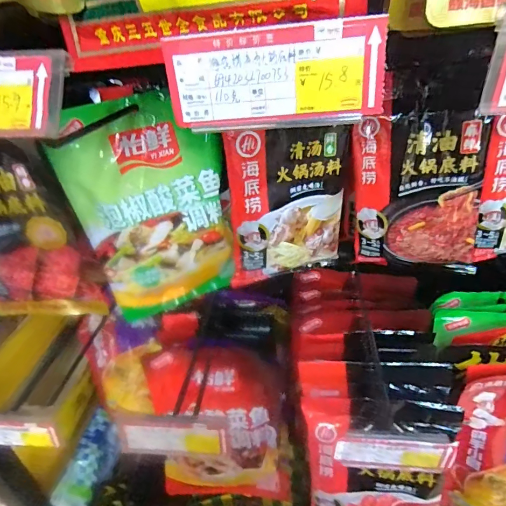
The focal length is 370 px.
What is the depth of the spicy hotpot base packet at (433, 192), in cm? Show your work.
Edge pixels: (423, 112), (423, 265)
True size ≈ 17.8 cm
Apparent size = 265 − 112 = 153 px
Distance = focal length × true size ÷ apparent size = 370 × 17.8 ÷ 153 = 43.0 cm
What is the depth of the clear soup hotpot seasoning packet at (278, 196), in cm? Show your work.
Edge pixels: (257, 129), (257, 282)
True size ≈ 17.8 cm
Apparent size = 282 − 129 = 153 px
Distance = focal length × true size ÷ apparent size = 370 × 17.8 ÷ 153 = 43.0 cm
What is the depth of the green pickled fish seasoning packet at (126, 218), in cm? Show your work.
Edge pixels: (107, 100), (200, 296)
True size ≈ 24.6 cm
Apparent size = √((200 − 107)² + (296 − 100)²) = 217 px
Distance = focal length × true size ÷ apparent size = 370 × 24.6 ÷ 217 = 41.9 cm
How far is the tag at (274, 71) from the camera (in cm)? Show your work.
Edge pixels: (168, 88), (386, 64)
True size ≈ 9.9 cm
Apparent size = √((386 − 168)² + (88 − 64)²) = 219 px
Distance = focal length × true size ÷ apparent size = 370 × 9.9 ÷ 219 = 16.7 cm
